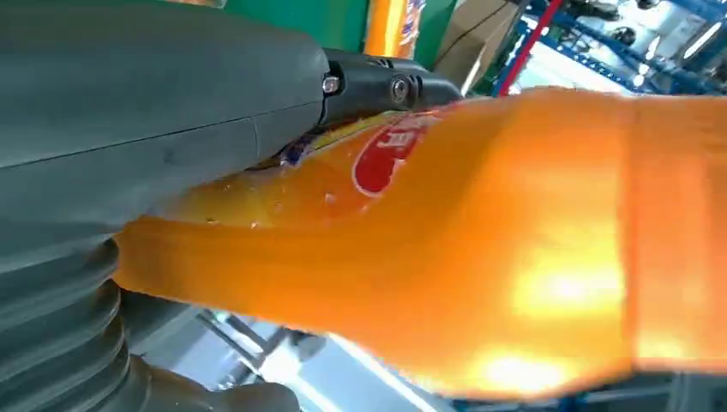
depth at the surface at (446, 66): 88 cm
